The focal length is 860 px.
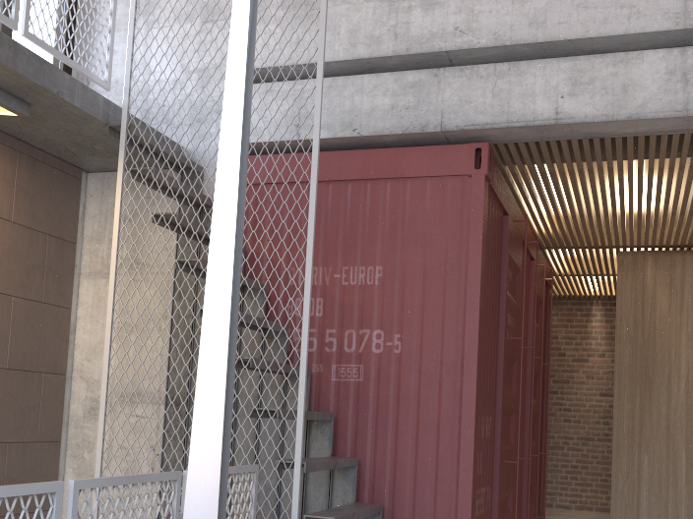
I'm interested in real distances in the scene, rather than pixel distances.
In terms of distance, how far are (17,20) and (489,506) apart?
4524 millimetres

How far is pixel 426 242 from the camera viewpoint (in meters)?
5.94

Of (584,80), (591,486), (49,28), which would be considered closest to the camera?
(584,80)

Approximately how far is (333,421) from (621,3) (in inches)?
129

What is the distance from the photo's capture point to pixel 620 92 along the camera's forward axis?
560 centimetres

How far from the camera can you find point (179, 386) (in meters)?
6.20

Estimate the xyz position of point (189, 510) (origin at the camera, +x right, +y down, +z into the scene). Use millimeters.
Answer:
(-348, 557, 1864)

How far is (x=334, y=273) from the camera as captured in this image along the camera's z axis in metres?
6.11

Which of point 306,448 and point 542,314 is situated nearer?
point 306,448

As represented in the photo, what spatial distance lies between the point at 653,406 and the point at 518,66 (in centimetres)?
452

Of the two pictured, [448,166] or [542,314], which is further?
[542,314]

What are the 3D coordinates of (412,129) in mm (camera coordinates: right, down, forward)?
(451, -878, 5997)

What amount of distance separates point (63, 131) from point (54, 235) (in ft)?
2.96

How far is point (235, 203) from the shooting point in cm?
198

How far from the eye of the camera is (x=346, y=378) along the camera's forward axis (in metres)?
5.93

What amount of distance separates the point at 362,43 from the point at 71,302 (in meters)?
2.87

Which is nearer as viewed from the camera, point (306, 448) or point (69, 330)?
point (306, 448)

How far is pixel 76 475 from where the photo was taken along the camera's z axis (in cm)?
633

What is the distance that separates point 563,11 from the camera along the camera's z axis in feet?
19.1

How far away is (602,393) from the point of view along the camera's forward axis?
12747 millimetres

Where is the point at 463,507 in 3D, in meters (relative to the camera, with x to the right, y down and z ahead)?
(0.76, 1.61, 5.49)

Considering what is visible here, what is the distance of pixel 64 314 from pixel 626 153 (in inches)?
169

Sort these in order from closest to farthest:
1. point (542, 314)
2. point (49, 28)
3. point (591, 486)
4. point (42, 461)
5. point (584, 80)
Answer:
1. point (584, 80)
2. point (42, 461)
3. point (49, 28)
4. point (542, 314)
5. point (591, 486)
